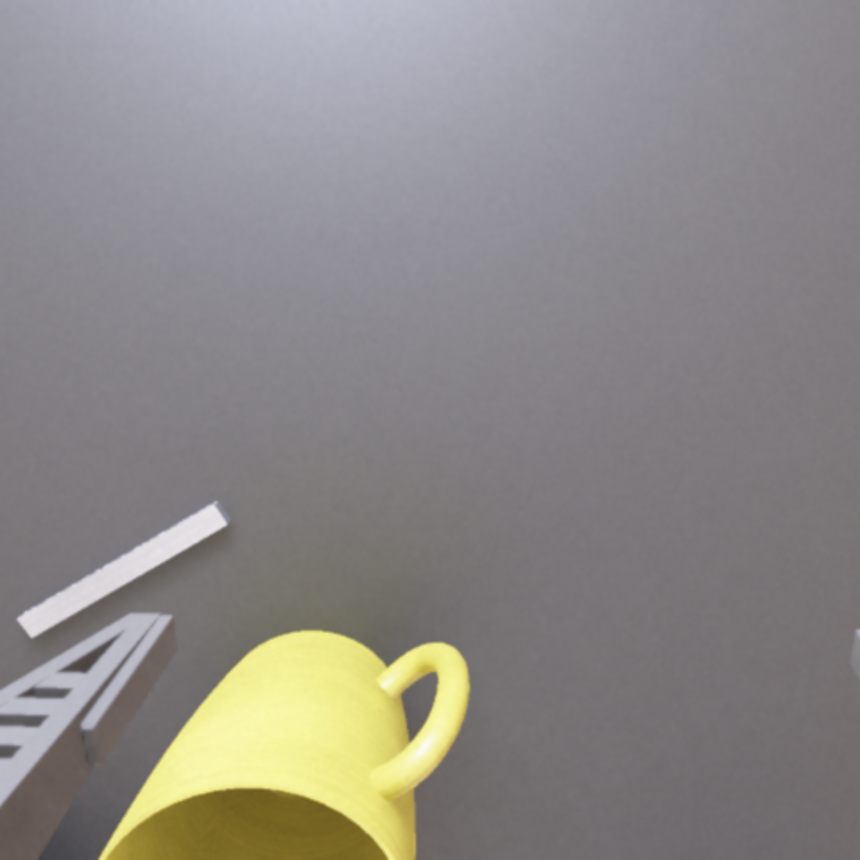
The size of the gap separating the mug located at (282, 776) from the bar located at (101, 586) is 1.9 in.
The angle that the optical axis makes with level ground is 80 deg.
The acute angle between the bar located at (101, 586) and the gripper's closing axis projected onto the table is 31 deg.
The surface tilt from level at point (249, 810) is 82 deg.
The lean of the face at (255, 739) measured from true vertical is 1 deg.
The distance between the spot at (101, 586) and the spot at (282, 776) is 5.4 in.
